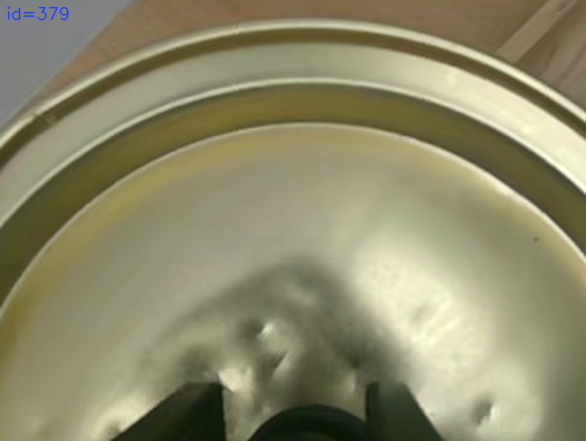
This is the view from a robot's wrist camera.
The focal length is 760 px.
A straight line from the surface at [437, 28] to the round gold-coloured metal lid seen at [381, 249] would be 18.3cm long.
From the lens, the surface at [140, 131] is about 14.9cm away.
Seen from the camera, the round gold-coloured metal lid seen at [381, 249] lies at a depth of 14.6cm.
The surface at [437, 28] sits 30.3cm from the camera.
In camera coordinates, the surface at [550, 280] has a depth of 14.0cm.
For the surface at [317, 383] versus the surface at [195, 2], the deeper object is the surface at [195, 2].
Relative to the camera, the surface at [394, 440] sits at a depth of 9.8cm.
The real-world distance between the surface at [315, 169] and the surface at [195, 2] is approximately 21.1cm.
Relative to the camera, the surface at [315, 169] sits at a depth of 14.8cm.
